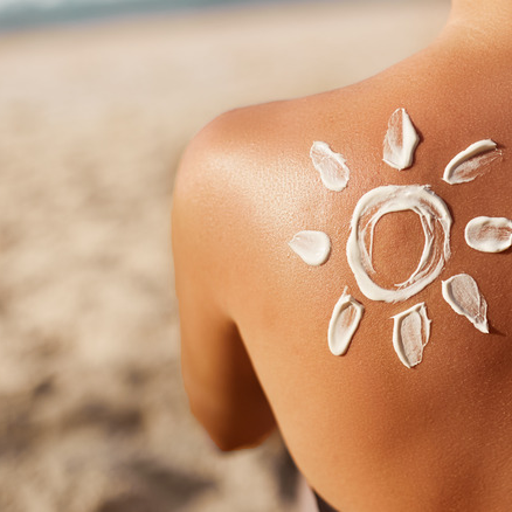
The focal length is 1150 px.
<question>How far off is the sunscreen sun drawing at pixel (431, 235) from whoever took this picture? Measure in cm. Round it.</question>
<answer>Looks like 63 cm.</answer>
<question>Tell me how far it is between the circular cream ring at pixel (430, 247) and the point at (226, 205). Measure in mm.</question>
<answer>About 120 mm.</answer>
